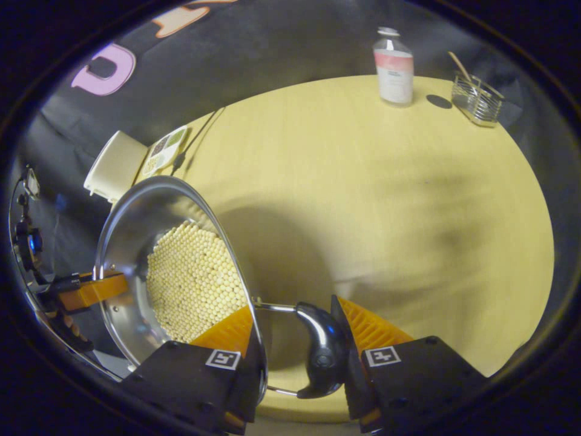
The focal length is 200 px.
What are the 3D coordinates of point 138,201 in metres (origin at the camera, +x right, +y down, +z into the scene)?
(-0.178, -0.023, 0.174)

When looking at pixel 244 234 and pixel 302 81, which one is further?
pixel 302 81

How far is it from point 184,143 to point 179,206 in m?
0.351

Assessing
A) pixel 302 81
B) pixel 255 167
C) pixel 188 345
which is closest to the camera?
pixel 188 345

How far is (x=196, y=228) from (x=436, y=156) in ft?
1.060

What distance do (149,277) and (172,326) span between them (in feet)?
0.283

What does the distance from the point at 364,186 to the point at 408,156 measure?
8.4 cm

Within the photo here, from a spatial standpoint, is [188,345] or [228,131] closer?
[188,345]

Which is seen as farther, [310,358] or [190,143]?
[190,143]

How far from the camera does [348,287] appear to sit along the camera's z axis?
0.612ft

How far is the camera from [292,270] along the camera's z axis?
21.6 centimetres

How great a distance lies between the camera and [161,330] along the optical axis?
7.24 inches

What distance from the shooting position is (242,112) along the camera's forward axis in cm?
38.5

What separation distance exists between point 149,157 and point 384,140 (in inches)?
23.71

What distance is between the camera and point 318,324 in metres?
0.091

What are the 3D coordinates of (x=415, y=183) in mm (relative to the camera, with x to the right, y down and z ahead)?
(151, -48, 197)

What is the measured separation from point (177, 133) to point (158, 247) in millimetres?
412

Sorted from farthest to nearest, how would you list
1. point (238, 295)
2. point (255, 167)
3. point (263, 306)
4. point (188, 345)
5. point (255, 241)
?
1. point (255, 167)
2. point (255, 241)
3. point (238, 295)
4. point (263, 306)
5. point (188, 345)

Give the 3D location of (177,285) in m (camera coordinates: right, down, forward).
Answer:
(-0.140, 0.092, 0.194)

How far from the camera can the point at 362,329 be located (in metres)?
0.086

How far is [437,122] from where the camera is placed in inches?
8.19

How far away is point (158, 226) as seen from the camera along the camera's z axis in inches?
8.32

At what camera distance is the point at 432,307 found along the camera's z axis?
142mm
